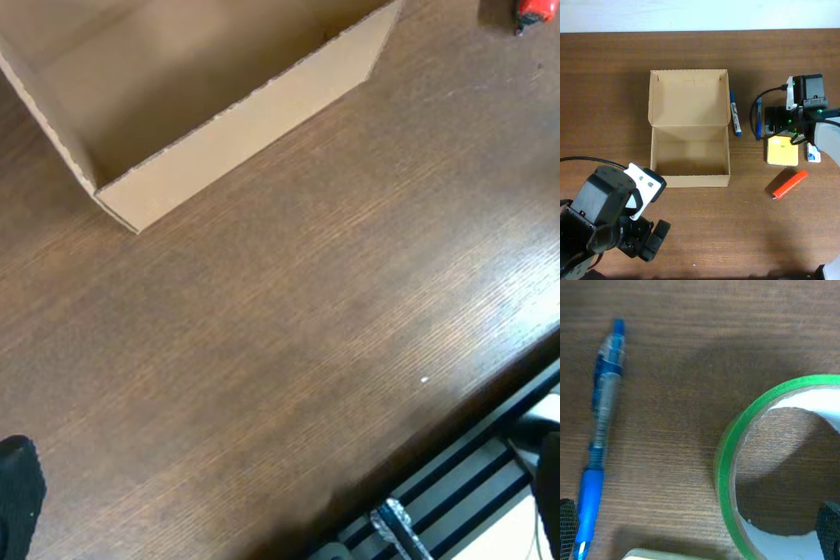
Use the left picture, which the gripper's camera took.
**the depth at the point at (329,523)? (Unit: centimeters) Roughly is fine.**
about 34 cm

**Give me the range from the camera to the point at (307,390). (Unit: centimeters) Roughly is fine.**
about 34 cm

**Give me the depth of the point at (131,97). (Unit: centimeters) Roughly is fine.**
about 35 cm

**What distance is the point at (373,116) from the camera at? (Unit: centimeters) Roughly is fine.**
about 36 cm

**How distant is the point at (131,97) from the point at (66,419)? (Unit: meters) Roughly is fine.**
about 0.22 m

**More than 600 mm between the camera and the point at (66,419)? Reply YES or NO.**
NO

